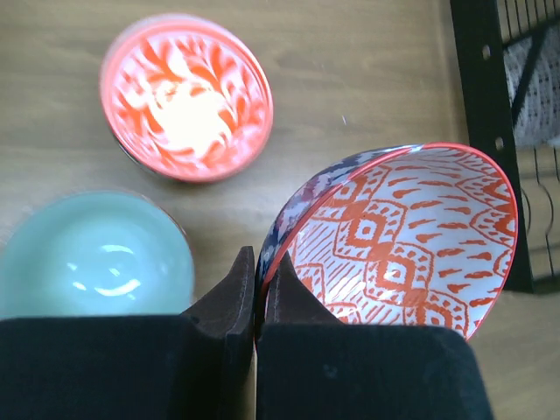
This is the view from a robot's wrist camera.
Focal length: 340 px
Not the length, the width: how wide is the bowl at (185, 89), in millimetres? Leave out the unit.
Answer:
113
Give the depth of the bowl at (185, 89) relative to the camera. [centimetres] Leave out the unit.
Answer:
27.3
